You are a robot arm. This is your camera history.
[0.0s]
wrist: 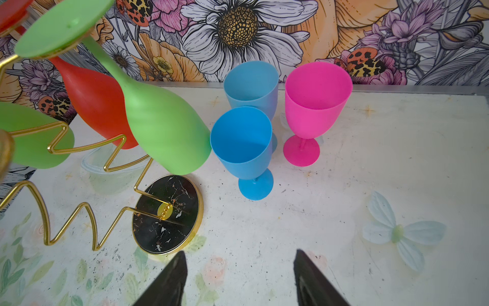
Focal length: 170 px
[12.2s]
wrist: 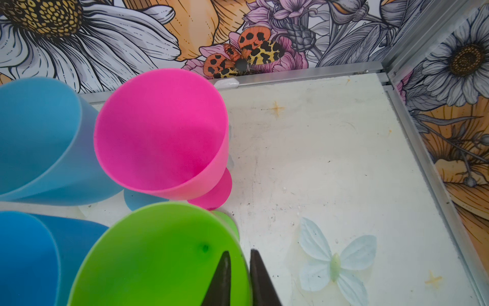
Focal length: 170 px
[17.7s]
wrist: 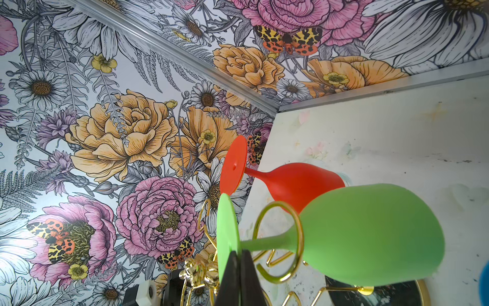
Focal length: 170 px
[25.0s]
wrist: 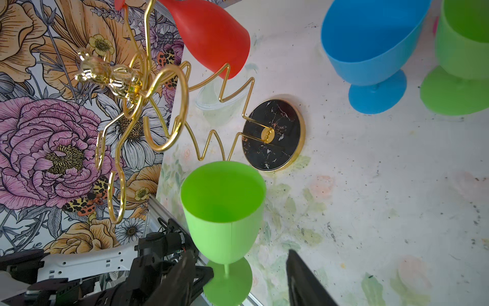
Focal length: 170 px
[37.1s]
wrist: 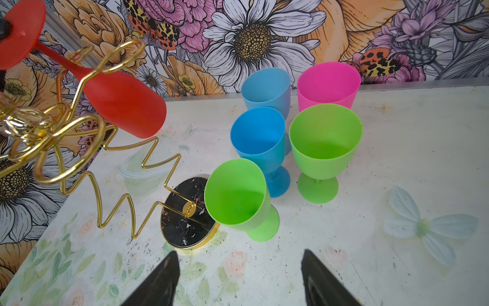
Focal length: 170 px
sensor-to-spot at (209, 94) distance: 64.3 cm.
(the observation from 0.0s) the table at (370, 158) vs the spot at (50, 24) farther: The table at (370, 158).
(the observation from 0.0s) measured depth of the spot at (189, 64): 52.5 cm.
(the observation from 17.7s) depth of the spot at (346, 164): 40.9 cm.
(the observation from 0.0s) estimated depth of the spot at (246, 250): 31.5 cm.
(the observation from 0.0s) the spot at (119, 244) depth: 37.3 cm.
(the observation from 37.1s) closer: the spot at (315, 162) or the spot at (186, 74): The spot at (315, 162).
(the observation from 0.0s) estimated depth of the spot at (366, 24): 33.1 cm.
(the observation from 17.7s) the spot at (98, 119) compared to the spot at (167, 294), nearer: The spot at (167, 294).
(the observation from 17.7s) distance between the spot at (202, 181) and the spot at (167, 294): 43.3 cm.
